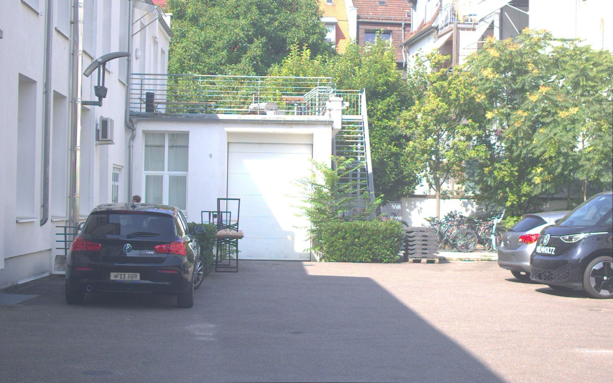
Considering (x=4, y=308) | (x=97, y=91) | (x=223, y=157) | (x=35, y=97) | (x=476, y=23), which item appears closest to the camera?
(x=4, y=308)

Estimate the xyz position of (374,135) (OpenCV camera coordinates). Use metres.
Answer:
(2.41, -1.79, 37.84)

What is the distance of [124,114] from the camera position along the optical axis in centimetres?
2833

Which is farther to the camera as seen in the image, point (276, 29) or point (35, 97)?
point (276, 29)

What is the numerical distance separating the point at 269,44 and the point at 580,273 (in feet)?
141

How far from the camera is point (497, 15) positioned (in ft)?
180

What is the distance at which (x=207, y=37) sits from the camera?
199 ft

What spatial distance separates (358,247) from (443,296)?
1059cm

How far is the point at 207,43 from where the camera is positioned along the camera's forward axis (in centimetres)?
6082

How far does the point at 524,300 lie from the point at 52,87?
358 inches

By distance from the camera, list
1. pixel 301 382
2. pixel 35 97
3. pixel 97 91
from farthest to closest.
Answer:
pixel 97 91
pixel 35 97
pixel 301 382

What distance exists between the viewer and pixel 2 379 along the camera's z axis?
881 cm

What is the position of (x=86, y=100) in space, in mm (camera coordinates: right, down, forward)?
(-4397, -1746, 22030)

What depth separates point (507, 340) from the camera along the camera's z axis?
1226 centimetres

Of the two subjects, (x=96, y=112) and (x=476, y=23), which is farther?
(x=476, y=23)

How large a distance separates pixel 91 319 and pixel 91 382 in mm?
4580

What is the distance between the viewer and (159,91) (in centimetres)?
3644

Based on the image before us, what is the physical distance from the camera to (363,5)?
7418 centimetres

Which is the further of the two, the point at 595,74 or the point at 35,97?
the point at 595,74

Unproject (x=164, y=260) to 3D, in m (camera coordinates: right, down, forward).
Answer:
(-1.88, 0.97, 14.69)

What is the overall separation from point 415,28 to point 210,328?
63549 millimetres

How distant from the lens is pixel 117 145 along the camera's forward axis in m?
27.5

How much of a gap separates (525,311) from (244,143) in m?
16.7
